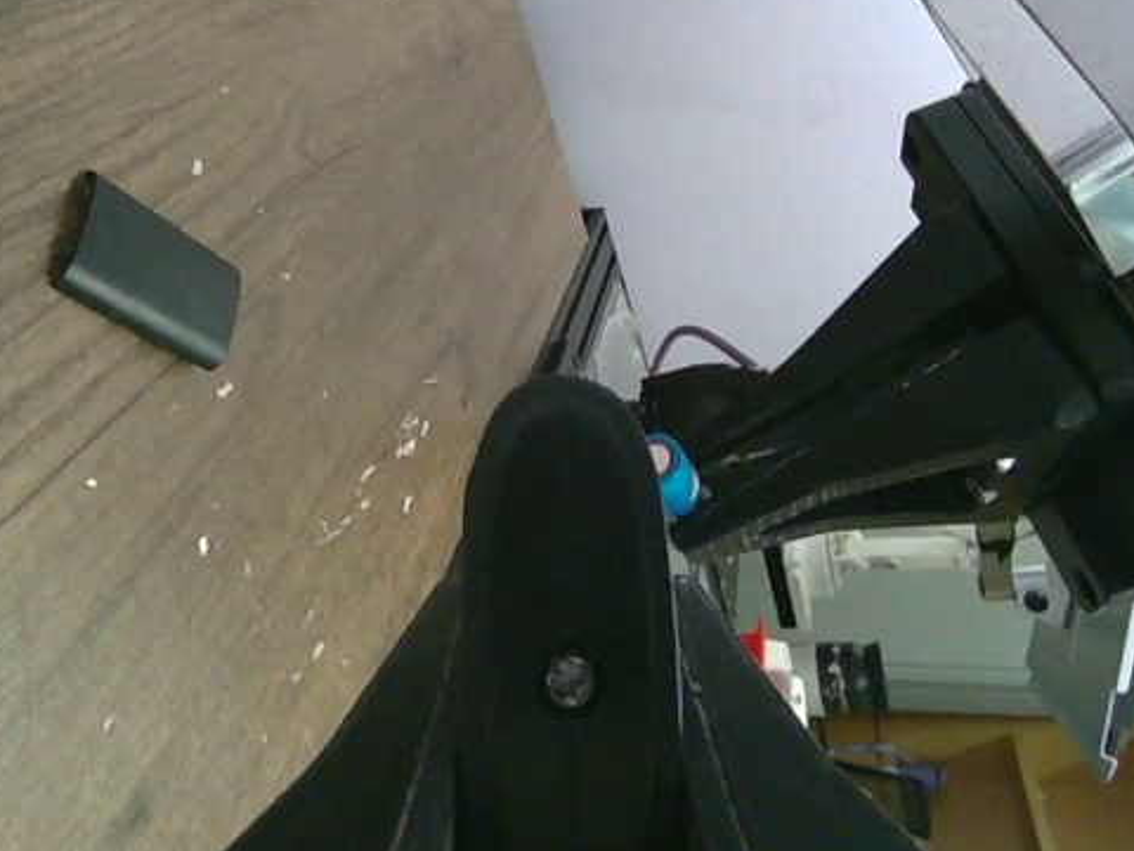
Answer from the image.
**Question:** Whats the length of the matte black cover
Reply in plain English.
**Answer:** Maybe 6.1 cm.

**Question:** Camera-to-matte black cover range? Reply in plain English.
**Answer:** 27.0 cm.

